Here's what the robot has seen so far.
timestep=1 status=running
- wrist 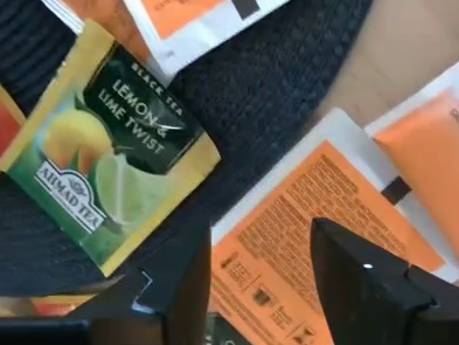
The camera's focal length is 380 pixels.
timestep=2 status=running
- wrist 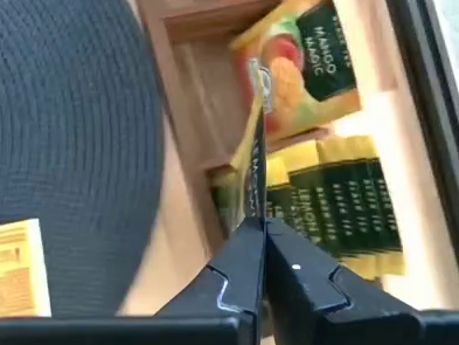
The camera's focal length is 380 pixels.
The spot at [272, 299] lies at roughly 91 mm from the camera.
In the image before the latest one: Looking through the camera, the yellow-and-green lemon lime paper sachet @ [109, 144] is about 141 mm away.
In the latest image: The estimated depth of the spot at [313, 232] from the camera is 172 mm.
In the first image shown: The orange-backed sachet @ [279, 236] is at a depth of 132 mm.
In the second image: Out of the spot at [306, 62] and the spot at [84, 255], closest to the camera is the spot at [306, 62].
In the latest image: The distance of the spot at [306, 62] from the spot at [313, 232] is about 82 mm.
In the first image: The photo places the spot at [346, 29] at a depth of 115 mm.
